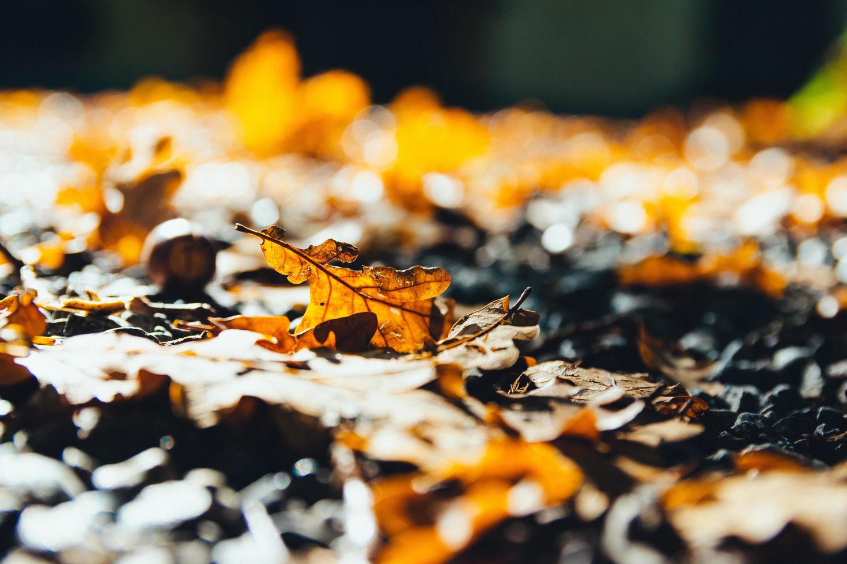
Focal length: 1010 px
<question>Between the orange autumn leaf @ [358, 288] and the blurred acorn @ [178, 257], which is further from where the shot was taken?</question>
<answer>blurred acorn</answer>
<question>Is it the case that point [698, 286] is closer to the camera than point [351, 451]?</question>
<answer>No.</answer>
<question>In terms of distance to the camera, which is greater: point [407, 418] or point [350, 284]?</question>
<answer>point [350, 284]</answer>
